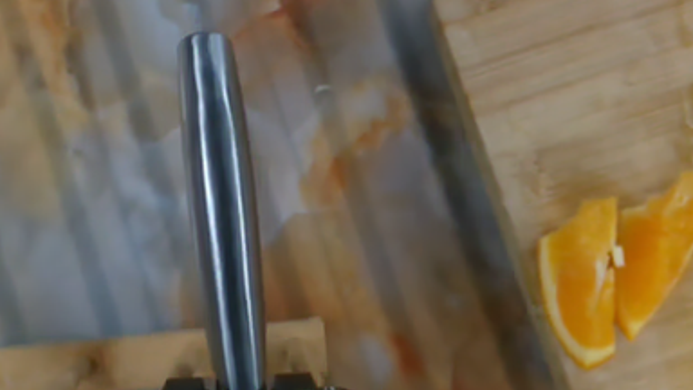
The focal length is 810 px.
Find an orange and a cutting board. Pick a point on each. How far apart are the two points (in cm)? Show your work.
Orange: at (665, 224), depth ~ 31.2 cm
Cutting board: at (632, 35), depth ~ 34.1 cm
Difference across the image ~ 7.7 cm
Depth difference = 34.1 - 31.2 = 2.9 cm
Total distance = sqrt(difference across the image**2 + depth difference**2) = sqrt(7.7**2 + 2.9**2) = 8.2 cm
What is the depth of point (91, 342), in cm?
35.5
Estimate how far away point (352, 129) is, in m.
0.361
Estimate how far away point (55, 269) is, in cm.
36.2
